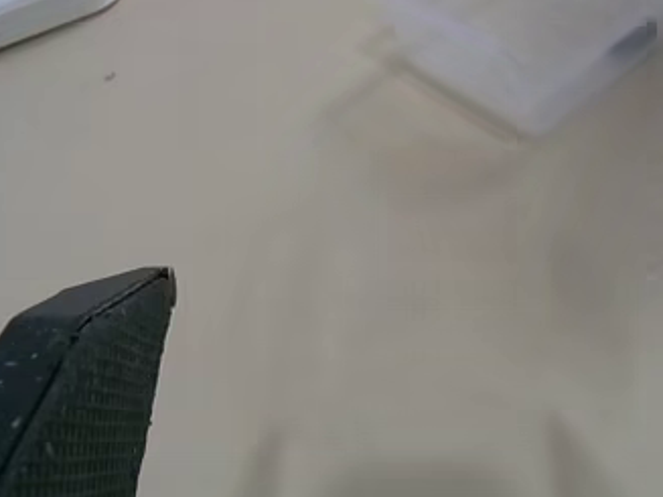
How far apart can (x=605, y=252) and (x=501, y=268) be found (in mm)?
31

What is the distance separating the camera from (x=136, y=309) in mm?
91

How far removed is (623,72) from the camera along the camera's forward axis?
0.27 meters

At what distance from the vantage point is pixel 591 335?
0.21 m

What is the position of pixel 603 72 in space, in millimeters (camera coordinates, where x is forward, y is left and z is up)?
(277, -96, 63)

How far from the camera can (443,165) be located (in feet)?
0.93

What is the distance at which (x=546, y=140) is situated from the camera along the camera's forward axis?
0.27m

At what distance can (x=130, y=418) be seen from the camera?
88 mm

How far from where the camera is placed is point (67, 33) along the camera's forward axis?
528mm

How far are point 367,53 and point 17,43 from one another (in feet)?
1.03

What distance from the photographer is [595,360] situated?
0.21 m

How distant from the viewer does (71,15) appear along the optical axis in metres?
0.50

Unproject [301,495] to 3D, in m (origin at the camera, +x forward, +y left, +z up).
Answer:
(0.217, 0.008, -0.067)

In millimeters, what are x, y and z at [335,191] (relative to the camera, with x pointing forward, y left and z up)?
(299, -2, 21)

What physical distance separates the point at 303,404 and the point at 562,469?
3.17 inches

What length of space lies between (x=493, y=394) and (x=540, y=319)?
0.086 feet
